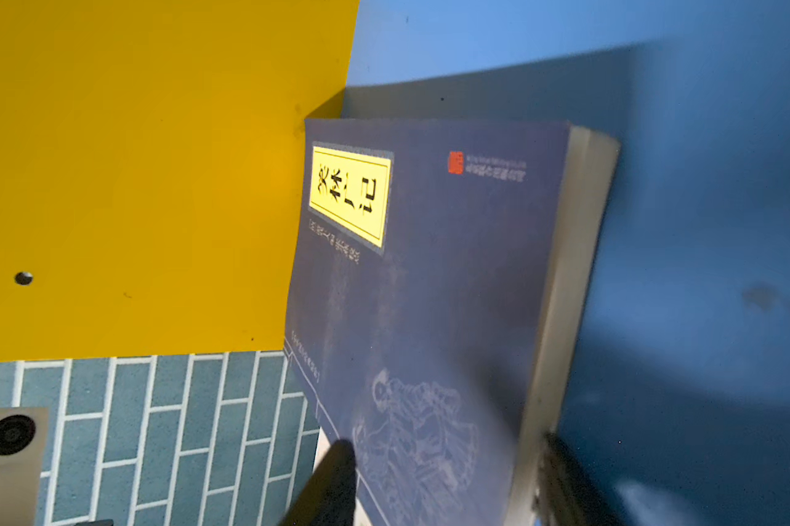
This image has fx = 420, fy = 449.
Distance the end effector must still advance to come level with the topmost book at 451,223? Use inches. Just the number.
1.5
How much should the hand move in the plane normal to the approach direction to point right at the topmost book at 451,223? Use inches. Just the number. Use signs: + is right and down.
(0.1, -1.4)
